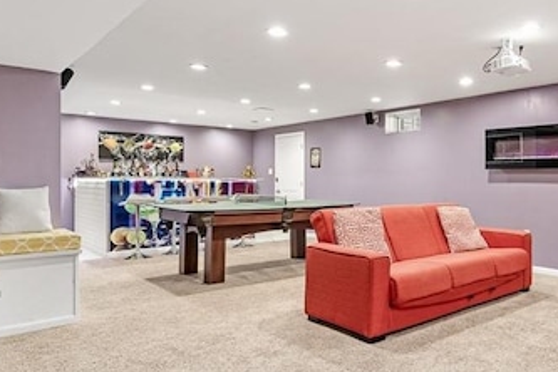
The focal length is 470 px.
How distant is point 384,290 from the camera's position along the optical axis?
309cm

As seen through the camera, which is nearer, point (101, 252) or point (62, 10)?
point (62, 10)

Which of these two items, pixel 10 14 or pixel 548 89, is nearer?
pixel 10 14

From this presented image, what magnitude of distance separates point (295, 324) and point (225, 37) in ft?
8.03

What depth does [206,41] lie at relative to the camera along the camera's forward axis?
430cm

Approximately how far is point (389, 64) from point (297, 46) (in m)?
1.06

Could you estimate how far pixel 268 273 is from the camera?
18.3 feet

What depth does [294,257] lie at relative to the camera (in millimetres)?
6548

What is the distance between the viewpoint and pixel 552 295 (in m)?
4.06

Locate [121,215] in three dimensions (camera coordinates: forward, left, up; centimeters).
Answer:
(736, 215, -42)

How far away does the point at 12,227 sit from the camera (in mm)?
4247

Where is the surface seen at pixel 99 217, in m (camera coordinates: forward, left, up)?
(7.54, 2.50, -0.45)

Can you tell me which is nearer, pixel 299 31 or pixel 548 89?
pixel 299 31

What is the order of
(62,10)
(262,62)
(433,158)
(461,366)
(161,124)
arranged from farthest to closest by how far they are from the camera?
(161,124)
(433,158)
(262,62)
(62,10)
(461,366)

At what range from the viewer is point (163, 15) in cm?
372

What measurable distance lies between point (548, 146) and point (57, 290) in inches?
203

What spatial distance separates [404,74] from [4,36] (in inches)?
140

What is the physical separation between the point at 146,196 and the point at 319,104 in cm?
288

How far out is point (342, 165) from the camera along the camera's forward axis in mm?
8638

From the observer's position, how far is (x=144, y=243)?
7.32 m

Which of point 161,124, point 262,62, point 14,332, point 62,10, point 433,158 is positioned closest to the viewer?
point 62,10

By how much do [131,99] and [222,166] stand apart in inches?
143

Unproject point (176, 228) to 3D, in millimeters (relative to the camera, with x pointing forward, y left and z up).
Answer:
(7605, 1458, -648)
